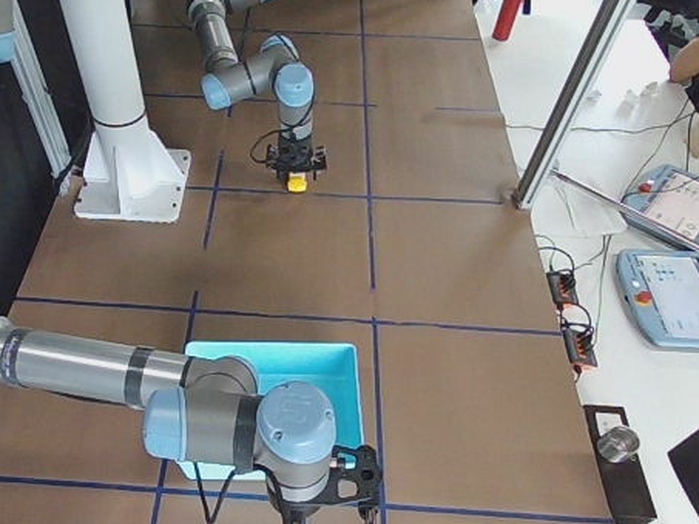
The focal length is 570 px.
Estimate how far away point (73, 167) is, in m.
1.423
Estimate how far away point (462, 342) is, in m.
1.209
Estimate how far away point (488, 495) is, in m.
1.016
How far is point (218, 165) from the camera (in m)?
1.538
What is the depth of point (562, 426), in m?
1.094
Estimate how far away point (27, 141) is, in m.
1.449
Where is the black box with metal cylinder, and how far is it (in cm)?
(616, 441), 108.6 cm
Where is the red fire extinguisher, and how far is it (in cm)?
(508, 13), 204.8 cm
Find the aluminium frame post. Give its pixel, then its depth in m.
(601, 40), 1.088 m
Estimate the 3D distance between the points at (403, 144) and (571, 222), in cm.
50.9
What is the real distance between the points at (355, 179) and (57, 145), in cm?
75.3
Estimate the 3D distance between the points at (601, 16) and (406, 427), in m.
0.860
